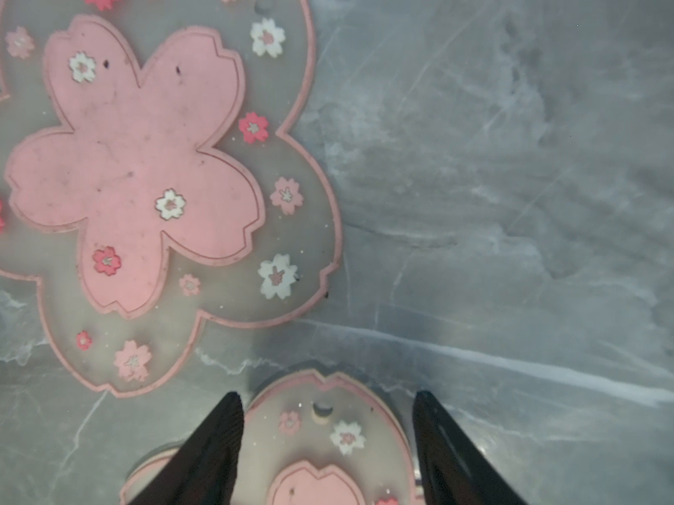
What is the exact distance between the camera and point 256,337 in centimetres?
10.3

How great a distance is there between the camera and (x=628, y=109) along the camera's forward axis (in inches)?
3.49

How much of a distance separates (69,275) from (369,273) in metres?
0.115

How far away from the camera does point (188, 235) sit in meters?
0.101

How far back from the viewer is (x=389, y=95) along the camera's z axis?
94mm

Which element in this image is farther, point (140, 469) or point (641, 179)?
point (140, 469)

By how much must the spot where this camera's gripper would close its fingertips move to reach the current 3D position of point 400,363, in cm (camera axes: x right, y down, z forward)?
(2.5, -1.3, 0.3)

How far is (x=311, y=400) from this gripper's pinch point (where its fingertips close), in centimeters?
0.9

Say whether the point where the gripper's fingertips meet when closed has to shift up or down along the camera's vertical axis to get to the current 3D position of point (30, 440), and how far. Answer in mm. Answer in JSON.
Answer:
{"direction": "down", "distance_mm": 24}

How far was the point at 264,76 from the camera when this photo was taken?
0.314 feet

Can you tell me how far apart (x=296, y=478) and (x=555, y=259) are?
114 millimetres

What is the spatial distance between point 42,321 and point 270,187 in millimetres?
105

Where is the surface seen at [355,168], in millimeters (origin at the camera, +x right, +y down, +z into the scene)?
(6, -27, 96)

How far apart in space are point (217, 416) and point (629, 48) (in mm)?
159

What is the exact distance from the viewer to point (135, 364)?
107 mm

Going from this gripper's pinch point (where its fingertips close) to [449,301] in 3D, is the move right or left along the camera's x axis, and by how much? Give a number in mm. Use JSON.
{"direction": "right", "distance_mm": 40}

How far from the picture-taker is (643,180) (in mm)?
90

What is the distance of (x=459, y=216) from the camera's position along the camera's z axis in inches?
3.72

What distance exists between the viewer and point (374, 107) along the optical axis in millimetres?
94

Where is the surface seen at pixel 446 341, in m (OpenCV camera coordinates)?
(0.037, 0.028, 0.098)

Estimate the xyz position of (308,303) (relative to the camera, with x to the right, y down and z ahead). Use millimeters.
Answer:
(-10, 17, 100)

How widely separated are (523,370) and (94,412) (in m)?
0.160

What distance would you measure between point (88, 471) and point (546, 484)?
17.1 centimetres
